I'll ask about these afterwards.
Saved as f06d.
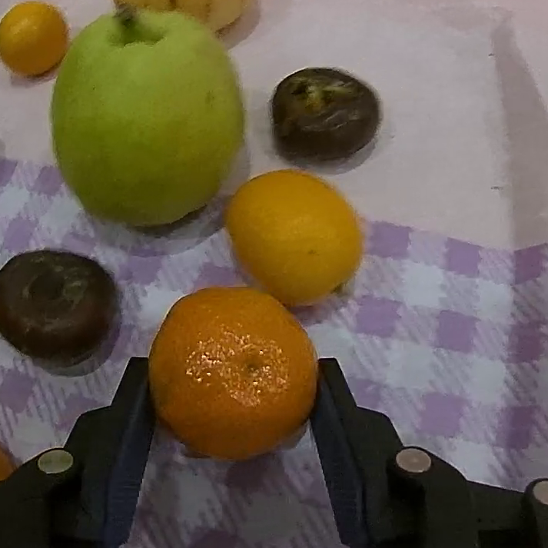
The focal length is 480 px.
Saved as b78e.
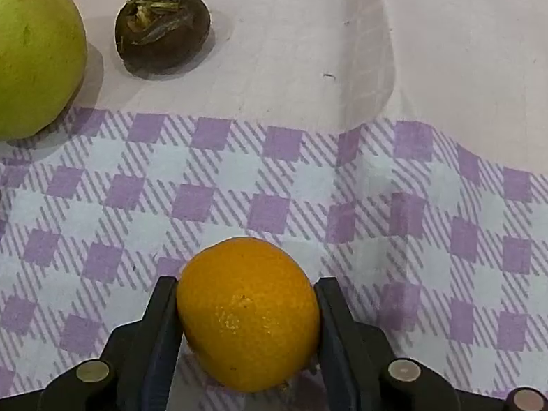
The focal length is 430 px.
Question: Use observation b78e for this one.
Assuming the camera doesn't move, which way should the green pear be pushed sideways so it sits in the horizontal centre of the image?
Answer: right

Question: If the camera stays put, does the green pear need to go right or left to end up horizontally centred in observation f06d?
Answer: right

